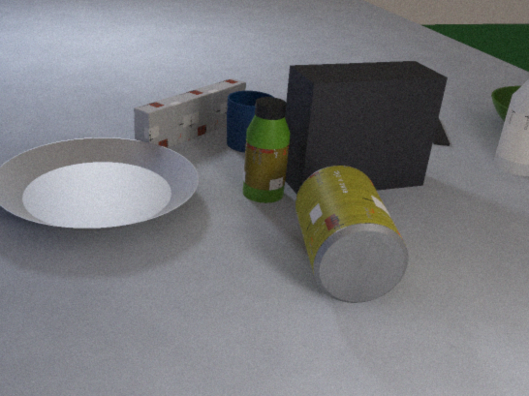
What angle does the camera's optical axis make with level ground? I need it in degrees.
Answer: 28
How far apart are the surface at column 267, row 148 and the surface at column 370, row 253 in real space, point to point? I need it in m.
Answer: 0.18
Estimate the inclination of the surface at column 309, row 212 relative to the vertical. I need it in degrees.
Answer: 24
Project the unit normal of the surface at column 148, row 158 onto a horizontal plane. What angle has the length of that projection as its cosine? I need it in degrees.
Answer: 56
